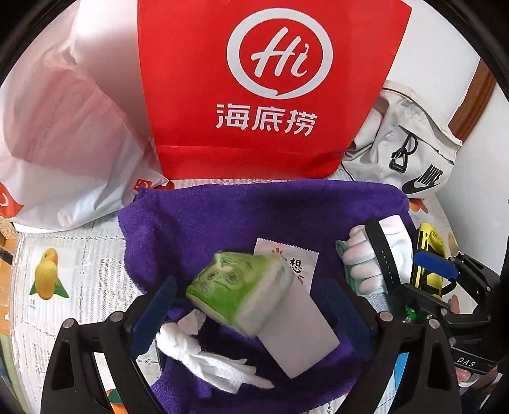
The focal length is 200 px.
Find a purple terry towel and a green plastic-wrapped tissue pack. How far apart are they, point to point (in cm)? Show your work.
Purple terry towel: pixel (254, 210), depth ≈ 20.1 cm
Green plastic-wrapped tissue pack: pixel (241, 289), depth ≈ 11.5 cm
Gap in the image plane ≈ 5.5 cm
Depth gap = 20.1 − 11.5 = 8.6 cm
Straight-line distance = √(gap in the image plane² + depth gap²) = √(5.5² + 8.6²) = 10.2 cm
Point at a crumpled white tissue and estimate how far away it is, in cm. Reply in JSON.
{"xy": [205, 366], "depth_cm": 10.8}
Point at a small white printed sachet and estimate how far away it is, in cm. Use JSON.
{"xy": [296, 257], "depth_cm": 18.9}
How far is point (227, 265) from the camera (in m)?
0.13
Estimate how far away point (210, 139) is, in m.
0.18
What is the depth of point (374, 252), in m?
0.17
